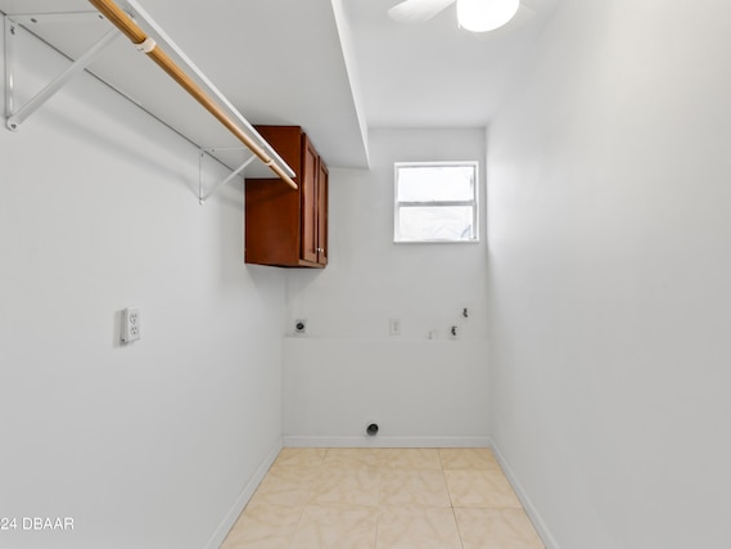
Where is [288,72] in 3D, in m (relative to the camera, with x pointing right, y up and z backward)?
(-0.31, 0.82, -1.63)

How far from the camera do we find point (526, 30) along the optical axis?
6.42ft

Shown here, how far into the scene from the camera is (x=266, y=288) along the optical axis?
2810mm

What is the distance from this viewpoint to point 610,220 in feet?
4.39

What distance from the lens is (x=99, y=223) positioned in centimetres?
124

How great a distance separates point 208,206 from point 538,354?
183cm

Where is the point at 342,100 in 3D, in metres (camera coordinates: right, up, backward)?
(-0.11, 0.83, -1.92)

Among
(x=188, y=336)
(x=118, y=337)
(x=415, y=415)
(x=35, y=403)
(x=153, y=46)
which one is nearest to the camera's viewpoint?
(x=153, y=46)

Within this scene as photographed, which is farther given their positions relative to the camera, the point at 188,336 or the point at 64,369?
the point at 188,336

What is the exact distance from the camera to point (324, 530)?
6.94ft

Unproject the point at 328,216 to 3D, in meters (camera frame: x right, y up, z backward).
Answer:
(-0.30, 0.47, -3.26)

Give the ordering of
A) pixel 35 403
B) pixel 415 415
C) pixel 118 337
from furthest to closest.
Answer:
pixel 415 415 → pixel 118 337 → pixel 35 403

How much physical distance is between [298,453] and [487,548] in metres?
1.58

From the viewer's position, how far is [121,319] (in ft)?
4.37

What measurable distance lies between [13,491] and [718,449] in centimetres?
165

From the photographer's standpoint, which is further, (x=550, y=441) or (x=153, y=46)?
(x=550, y=441)

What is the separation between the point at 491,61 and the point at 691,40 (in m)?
1.44

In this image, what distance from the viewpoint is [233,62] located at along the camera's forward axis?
1.54 meters

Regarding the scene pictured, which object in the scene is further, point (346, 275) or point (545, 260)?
point (346, 275)

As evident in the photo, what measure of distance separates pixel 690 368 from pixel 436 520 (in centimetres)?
170

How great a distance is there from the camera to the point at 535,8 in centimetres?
180

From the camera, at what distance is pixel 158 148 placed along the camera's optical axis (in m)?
1.55

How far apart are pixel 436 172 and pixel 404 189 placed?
307 mm
